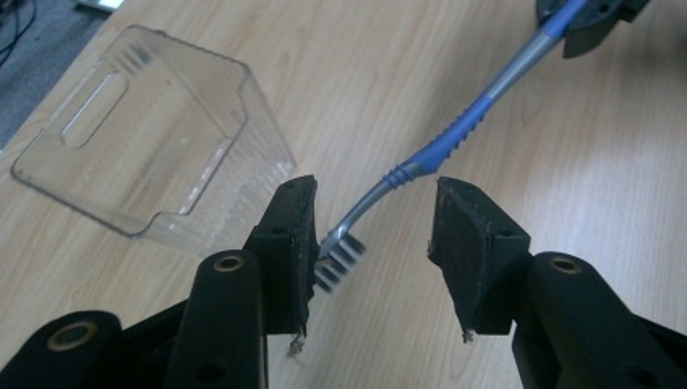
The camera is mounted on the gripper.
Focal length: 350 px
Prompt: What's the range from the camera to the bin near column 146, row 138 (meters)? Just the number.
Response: 0.260

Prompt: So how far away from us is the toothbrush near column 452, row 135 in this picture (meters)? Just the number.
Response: 0.137

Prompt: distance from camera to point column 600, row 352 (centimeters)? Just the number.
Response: 4.9

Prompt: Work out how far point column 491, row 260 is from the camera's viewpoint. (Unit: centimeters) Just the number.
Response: 7.5

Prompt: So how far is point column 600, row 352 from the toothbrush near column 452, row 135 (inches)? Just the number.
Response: 3.9

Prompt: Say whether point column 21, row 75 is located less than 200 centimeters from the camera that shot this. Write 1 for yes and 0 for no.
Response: 1

